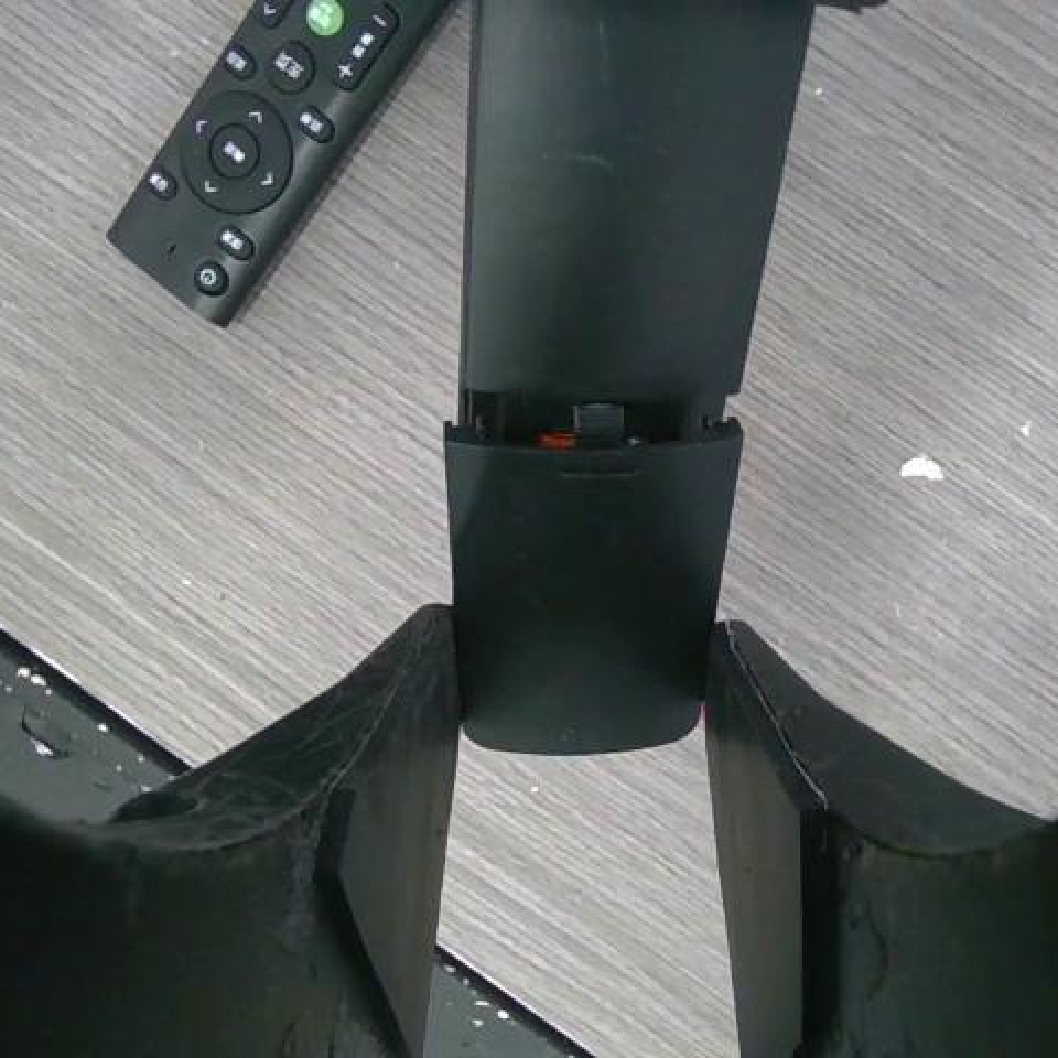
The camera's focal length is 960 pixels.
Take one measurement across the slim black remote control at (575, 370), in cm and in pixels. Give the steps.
Physical size ≈ 3.6 cm
Edge pixels: (460, 362), (741, 382)
Size in the image = √((741 − 460)² + (382 − 362)²) = 282 px
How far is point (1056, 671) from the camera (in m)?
0.248
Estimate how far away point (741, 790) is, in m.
0.113
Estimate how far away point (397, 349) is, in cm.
25.5
